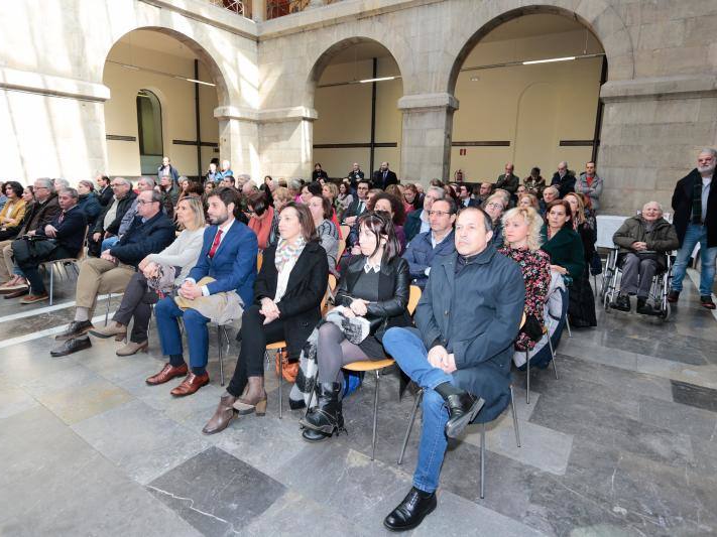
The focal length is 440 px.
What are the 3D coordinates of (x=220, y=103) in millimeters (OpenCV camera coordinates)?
(-3641, -4351, 11483)

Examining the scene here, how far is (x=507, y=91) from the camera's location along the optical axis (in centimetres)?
1356

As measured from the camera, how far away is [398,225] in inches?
169

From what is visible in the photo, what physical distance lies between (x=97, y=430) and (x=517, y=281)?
2.35 meters

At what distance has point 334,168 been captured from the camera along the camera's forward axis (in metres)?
17.6

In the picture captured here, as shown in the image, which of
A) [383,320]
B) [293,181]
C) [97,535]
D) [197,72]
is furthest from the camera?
[197,72]

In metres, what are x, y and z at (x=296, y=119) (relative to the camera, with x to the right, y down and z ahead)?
(-1.61, -3.88, 11.41)

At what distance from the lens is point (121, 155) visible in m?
14.4

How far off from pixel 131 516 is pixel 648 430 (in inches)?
106

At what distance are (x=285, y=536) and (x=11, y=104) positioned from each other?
368 inches

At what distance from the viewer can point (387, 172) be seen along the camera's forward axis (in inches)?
430

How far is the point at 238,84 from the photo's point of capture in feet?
37.5

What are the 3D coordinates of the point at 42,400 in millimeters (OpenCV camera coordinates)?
(-1967, 823, 2690)

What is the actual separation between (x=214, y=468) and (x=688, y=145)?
27.4 feet

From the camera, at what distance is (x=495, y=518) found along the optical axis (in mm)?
1844

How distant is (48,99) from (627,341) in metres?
10.0

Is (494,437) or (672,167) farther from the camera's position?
(672,167)

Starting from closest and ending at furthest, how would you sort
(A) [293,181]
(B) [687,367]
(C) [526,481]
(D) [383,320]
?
(C) [526,481] → (D) [383,320] → (B) [687,367] → (A) [293,181]

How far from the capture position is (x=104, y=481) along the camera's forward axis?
2.00 m

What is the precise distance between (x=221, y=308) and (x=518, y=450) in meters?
1.95

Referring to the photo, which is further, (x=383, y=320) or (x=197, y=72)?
(x=197, y=72)

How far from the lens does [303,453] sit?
225 centimetres
